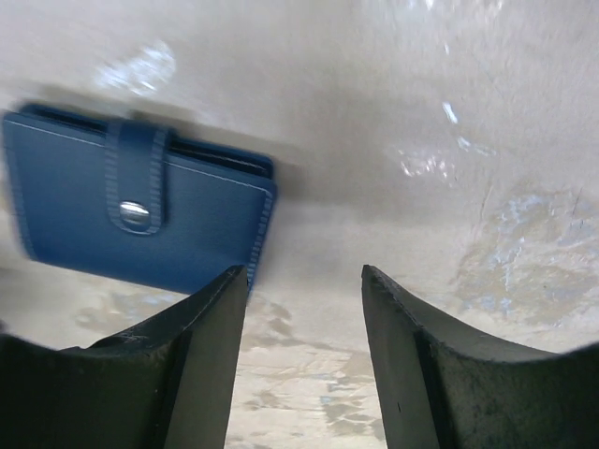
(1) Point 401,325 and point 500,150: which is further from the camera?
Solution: point 500,150
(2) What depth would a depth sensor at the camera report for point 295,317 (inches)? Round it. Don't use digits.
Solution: eight inches
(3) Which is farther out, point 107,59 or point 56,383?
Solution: point 107,59
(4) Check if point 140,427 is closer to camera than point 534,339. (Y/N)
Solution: Y
